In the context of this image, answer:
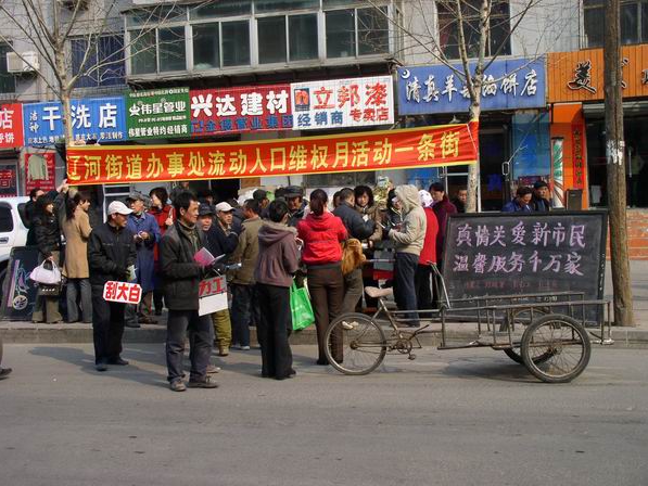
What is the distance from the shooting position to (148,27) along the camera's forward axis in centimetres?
2029

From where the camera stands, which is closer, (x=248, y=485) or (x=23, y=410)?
(x=248, y=485)

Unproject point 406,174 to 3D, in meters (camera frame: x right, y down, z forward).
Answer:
(2.04, -1.70, 20.30)

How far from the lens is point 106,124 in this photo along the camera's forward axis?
846 inches

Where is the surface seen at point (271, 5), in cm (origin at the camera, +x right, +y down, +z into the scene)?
(-131, -599, 2076)

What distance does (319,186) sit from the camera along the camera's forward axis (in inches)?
832

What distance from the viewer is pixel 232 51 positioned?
21.1 m

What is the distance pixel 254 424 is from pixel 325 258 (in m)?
2.39

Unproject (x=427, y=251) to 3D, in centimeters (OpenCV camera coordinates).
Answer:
(133, 11, 1062)

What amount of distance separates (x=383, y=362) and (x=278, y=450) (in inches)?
130

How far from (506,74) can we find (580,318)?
1075cm

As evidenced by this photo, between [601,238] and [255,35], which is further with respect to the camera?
[255,35]

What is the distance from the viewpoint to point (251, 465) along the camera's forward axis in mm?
5562

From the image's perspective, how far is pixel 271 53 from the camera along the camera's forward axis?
20.9 m

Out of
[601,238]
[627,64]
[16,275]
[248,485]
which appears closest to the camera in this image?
[248,485]

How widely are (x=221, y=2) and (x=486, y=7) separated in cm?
966

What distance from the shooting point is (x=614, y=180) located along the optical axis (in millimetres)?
10010

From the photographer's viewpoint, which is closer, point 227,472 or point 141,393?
point 227,472

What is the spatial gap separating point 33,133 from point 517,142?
41.7 feet

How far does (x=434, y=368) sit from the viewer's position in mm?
8774

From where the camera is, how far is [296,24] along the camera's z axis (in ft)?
67.8

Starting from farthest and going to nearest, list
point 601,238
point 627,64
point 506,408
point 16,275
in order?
1. point 627,64
2. point 16,275
3. point 601,238
4. point 506,408

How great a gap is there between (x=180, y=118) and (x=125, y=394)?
552 inches
